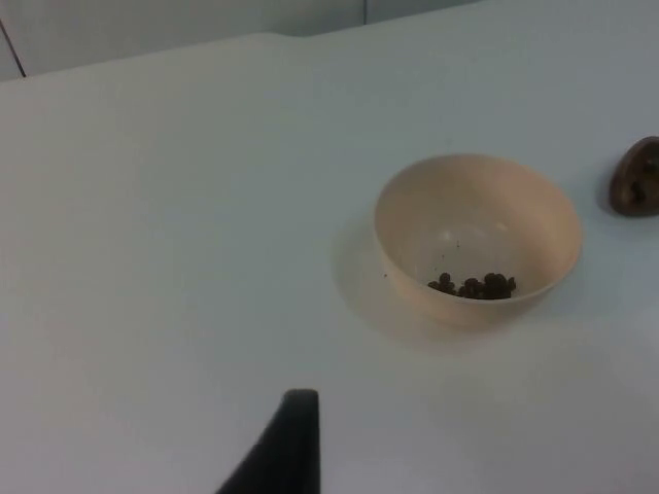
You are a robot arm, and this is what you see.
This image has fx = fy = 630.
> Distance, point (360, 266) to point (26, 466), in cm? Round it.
Approximately 27cm.
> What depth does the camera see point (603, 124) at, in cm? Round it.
63cm, roughly.
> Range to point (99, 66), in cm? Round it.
Roughly 70cm from the viewpoint.
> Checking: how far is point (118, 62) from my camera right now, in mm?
It's about 707mm away.
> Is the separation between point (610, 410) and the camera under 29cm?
no
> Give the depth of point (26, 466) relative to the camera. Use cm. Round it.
Somewhere near 41cm.
